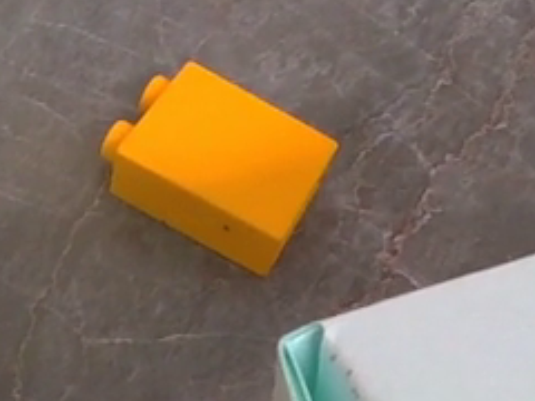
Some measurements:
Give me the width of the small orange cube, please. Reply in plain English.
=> A grasp on the small orange cube requires a jaw opening of about 0.040 metres.
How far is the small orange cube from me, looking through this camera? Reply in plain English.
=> The small orange cube appears at a camera distance of 0.183 metres.
